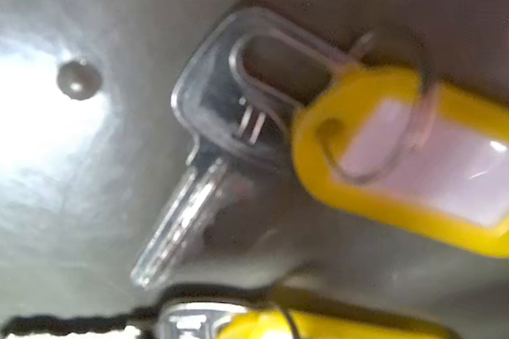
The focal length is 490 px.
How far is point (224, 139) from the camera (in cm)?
7.1
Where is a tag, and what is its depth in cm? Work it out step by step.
Position in the image: (499, 186)
Endpoints: (425, 235), (470, 93)
Apparent size = √((470 − 425)² + (235 − 93)²) = 149 px
Real size ≈ 2.3 cm
Distance = focal length × real size ÷ apparent size = 490 × 2.3 ÷ 149 = 7.6 cm
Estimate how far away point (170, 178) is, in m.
0.075
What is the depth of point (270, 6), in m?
0.060
